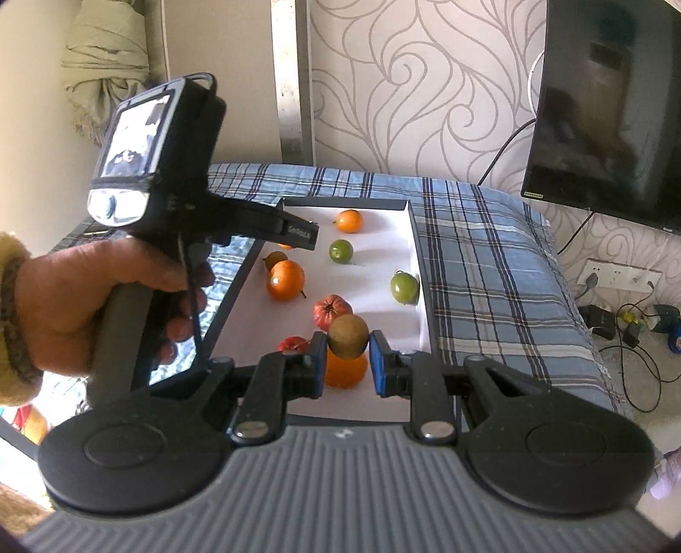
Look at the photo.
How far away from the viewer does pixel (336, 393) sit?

0.227 m

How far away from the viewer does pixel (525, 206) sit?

0.497 m

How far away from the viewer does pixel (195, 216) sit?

0.145 m

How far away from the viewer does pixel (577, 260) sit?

0.681 m

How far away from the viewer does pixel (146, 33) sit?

0.486 m

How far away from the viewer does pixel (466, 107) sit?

0.553 m

